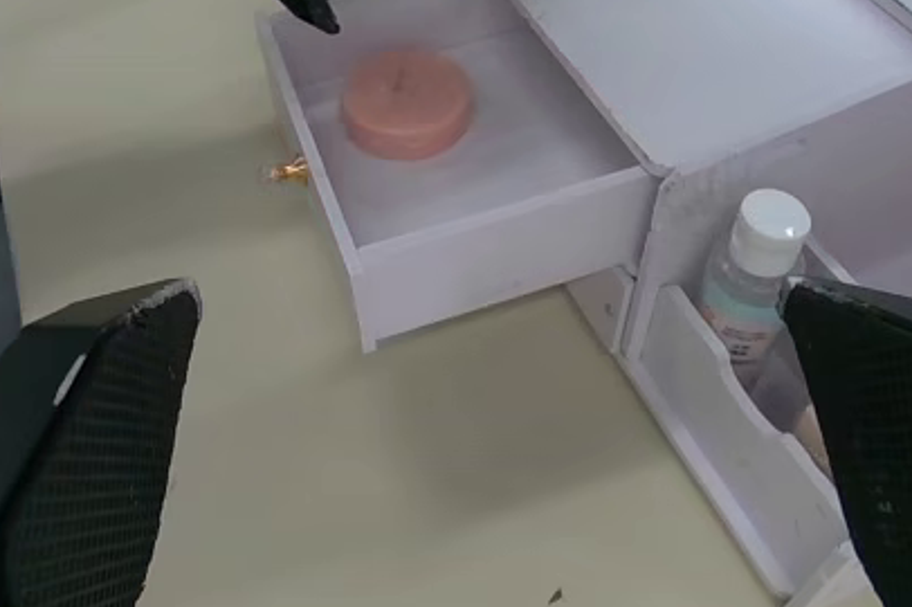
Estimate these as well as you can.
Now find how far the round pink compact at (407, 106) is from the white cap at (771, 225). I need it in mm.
147
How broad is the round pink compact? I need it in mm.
52
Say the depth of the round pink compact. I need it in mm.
358
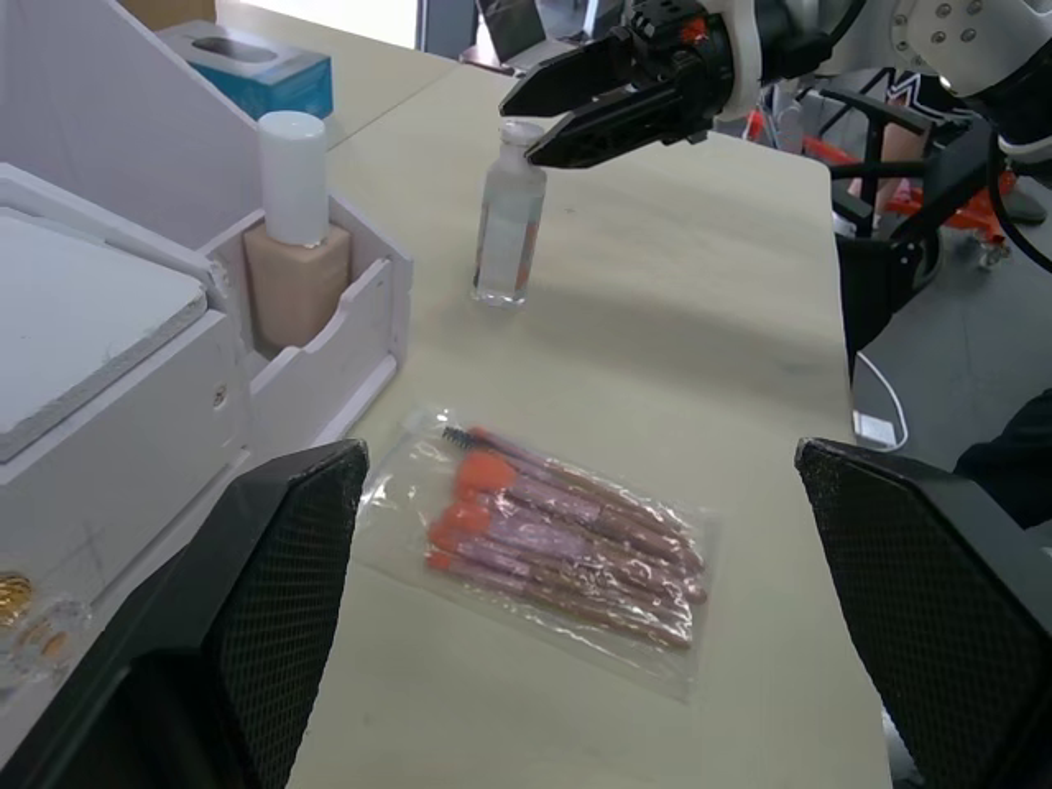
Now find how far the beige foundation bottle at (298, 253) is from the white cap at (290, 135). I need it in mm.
44
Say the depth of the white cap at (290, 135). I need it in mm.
227
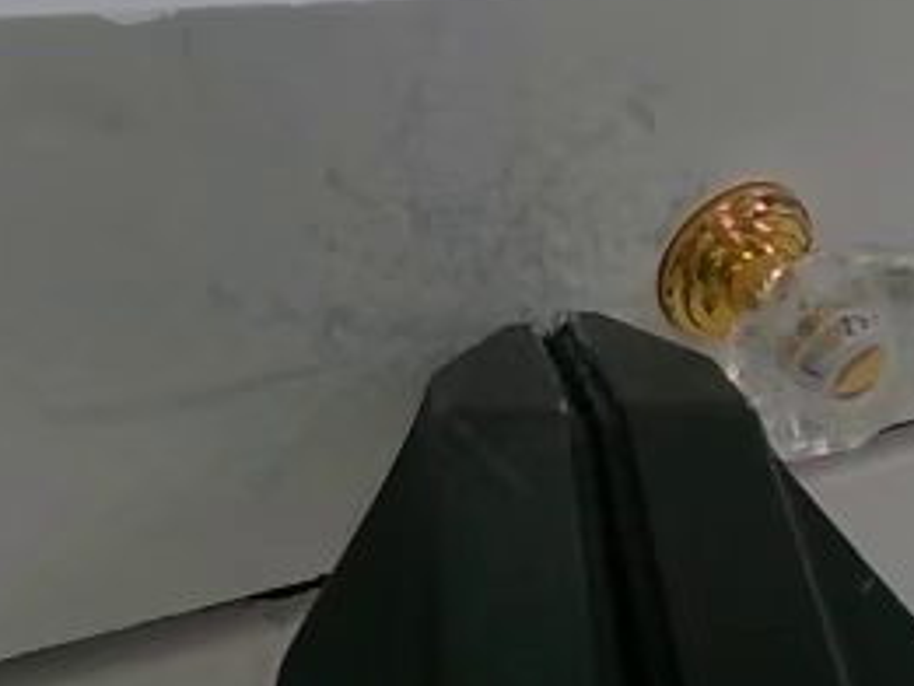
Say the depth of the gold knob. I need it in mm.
104
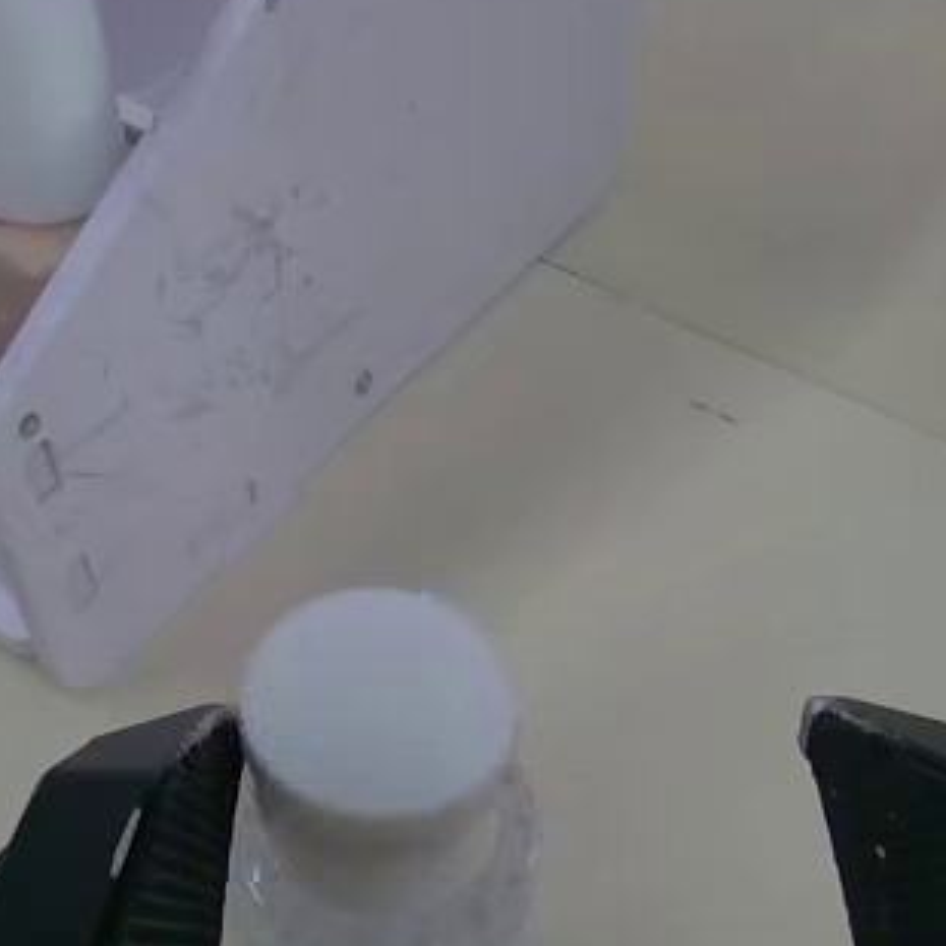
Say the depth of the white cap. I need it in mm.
94
